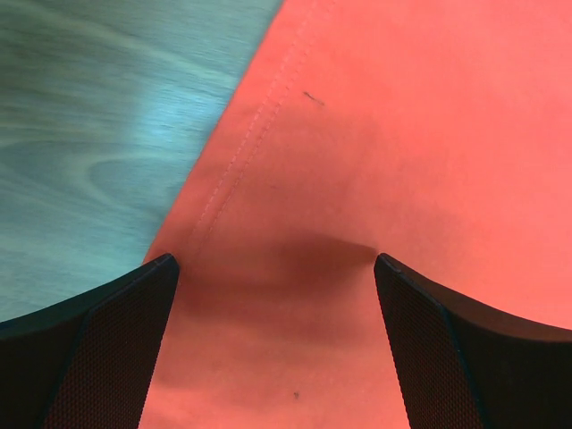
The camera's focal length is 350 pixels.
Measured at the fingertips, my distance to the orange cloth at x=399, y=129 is 0.081 m.
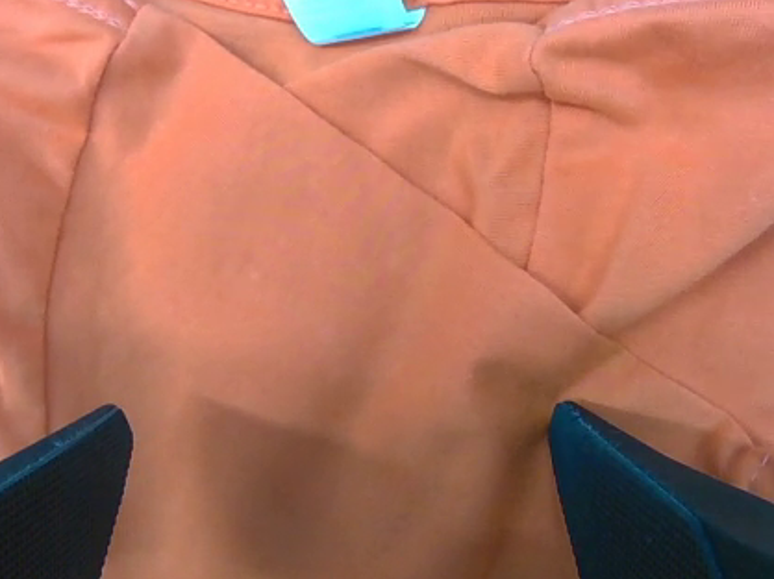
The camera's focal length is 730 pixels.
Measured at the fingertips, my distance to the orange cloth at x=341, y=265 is 0.034 m.
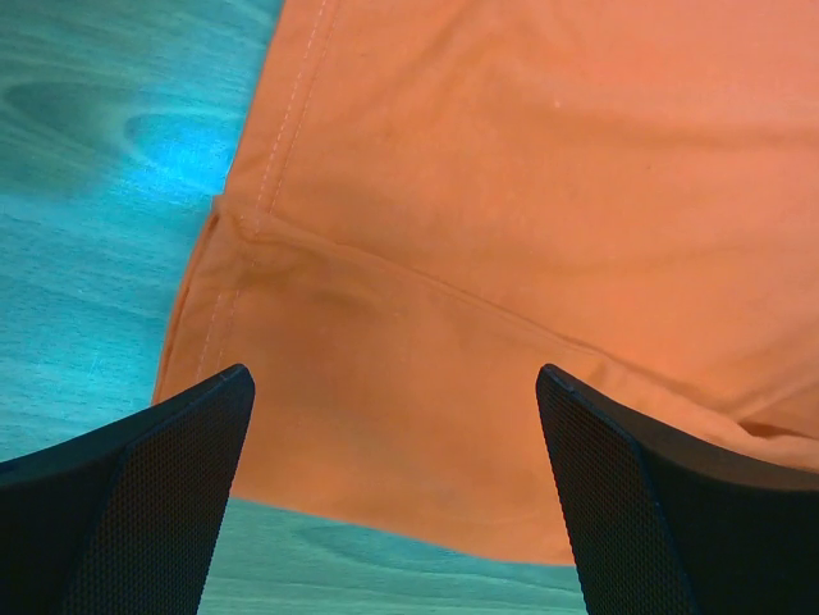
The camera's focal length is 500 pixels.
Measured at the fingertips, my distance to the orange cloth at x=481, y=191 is 0.099 m.
